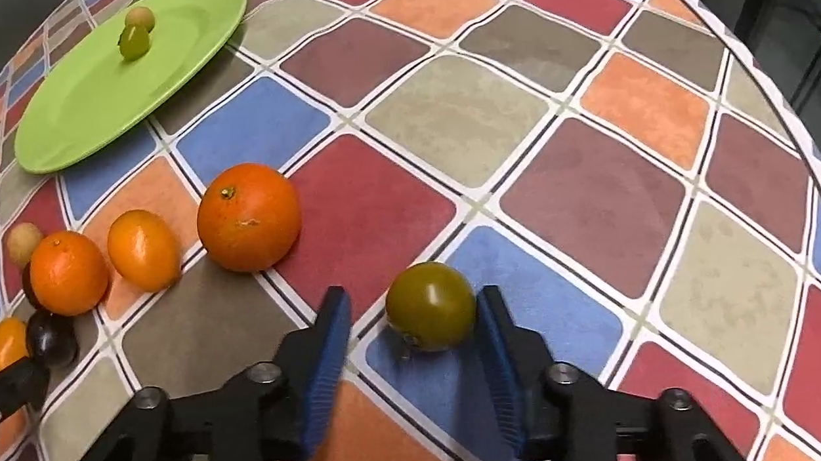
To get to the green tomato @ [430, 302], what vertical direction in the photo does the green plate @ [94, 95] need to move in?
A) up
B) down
B) down
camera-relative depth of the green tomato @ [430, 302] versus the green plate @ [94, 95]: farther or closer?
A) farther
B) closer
B) closer
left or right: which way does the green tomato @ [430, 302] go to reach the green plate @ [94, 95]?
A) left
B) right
A) left
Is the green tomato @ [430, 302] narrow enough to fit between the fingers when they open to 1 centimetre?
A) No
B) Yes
A) No
